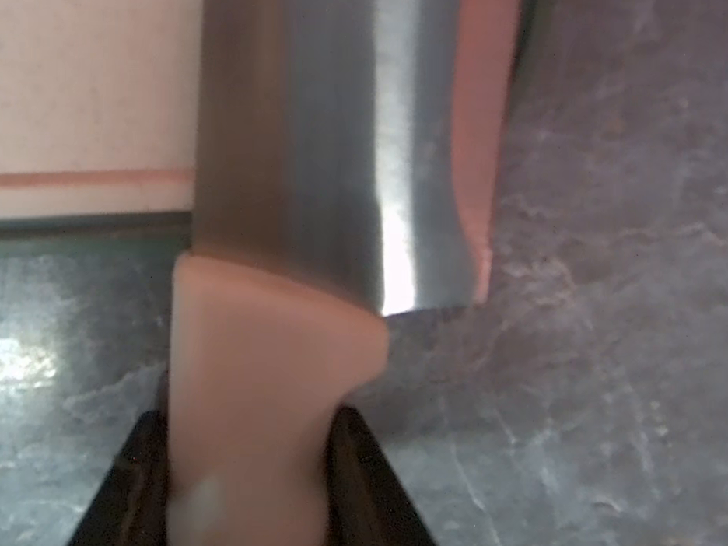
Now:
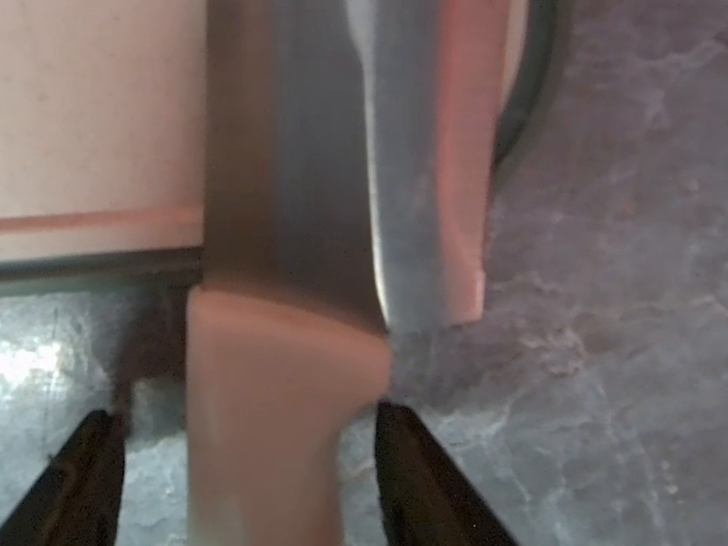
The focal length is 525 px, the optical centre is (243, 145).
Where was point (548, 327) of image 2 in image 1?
[534, 254]
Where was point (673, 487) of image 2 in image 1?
[662, 428]
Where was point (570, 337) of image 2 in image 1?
[556, 266]
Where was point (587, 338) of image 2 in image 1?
[574, 267]
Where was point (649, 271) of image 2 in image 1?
[638, 195]
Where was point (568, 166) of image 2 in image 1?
[554, 79]
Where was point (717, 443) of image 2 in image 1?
[708, 382]
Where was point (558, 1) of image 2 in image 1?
out of view
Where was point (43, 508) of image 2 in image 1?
on the gripper
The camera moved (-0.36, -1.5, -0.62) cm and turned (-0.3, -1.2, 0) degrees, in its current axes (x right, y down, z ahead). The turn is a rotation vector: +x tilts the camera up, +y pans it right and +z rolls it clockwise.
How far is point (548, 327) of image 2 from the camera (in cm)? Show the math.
Match in image 1: (534, 254)
Lens distortion: small, but non-square pixels can throw off triangulation
Estimated depth ~ 10.4 cm
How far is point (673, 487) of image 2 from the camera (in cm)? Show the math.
Match in image 1: (662, 428)
Lens distortion: small, but non-square pixels can throw off triangulation
Estimated depth ~ 11.4 cm
